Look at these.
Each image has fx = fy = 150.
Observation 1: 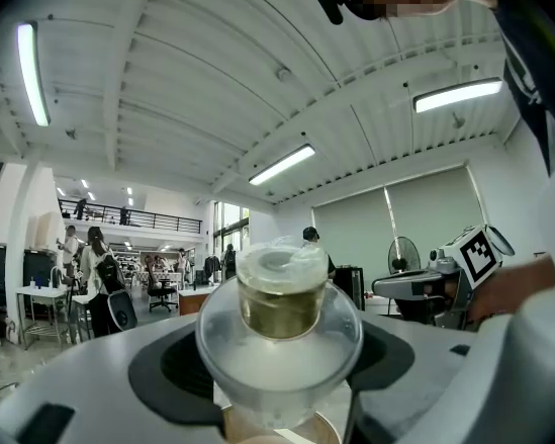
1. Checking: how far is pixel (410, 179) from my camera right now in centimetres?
256 cm
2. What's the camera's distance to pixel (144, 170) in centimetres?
223 cm
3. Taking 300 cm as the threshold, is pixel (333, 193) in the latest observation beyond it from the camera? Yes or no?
yes
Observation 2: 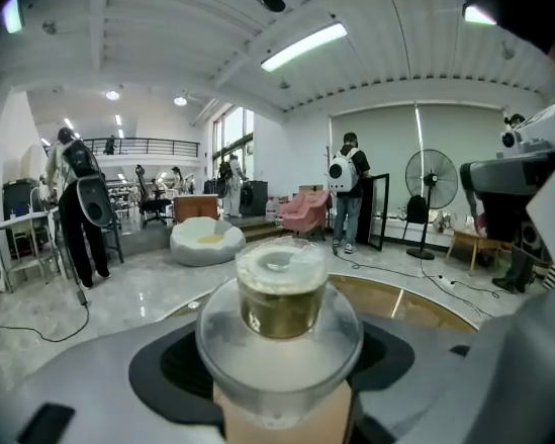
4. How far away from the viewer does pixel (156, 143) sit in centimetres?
500 cm
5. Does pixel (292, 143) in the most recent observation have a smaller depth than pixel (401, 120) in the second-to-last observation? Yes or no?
no
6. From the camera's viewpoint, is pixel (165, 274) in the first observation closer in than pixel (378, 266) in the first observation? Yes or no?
no
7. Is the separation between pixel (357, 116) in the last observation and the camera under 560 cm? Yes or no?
yes
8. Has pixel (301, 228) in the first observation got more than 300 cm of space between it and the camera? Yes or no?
yes
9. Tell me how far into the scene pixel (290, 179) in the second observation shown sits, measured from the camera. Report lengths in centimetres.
388 cm
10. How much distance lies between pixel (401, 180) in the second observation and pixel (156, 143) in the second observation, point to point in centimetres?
813 cm
